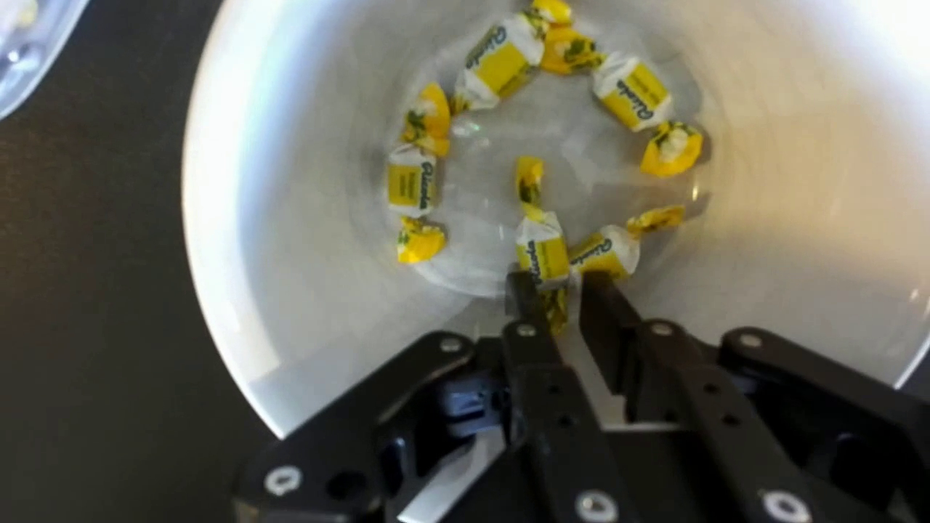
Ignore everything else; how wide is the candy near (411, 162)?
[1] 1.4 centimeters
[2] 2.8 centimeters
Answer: 1
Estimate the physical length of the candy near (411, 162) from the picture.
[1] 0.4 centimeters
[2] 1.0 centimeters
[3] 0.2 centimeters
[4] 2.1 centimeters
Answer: 4
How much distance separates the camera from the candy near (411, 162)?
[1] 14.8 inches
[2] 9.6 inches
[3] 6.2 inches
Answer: 3
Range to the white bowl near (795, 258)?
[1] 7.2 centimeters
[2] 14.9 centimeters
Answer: 2
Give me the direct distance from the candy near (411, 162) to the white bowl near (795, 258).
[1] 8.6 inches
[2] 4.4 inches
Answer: 2
